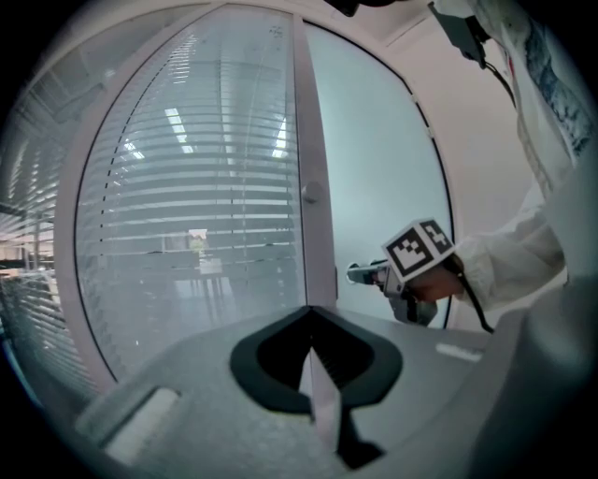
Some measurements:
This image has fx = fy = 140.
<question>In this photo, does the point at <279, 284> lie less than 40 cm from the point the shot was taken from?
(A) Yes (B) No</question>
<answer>(A)</answer>
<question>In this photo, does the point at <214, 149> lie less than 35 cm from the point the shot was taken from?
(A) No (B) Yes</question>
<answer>(B)</answer>
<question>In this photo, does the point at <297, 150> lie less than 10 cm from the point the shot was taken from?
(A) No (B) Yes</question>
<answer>(A)</answer>
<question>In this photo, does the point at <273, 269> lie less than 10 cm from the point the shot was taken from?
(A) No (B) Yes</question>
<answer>(A)</answer>
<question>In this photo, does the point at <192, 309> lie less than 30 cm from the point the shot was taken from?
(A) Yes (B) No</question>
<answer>(A)</answer>
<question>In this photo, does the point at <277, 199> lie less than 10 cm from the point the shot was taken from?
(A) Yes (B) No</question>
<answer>(B)</answer>
